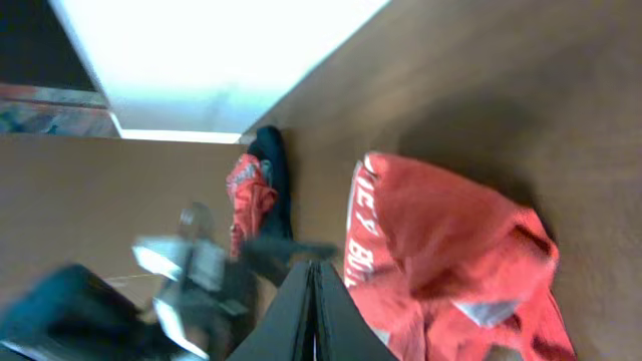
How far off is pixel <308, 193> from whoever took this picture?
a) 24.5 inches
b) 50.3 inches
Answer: a
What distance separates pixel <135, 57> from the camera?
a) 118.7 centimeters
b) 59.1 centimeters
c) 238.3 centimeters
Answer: b
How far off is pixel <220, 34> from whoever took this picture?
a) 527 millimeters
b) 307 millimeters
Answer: a
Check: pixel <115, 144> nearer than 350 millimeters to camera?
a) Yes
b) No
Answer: b
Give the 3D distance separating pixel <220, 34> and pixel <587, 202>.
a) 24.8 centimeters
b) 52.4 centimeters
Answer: b
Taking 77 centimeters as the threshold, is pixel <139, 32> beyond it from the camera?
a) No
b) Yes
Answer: a
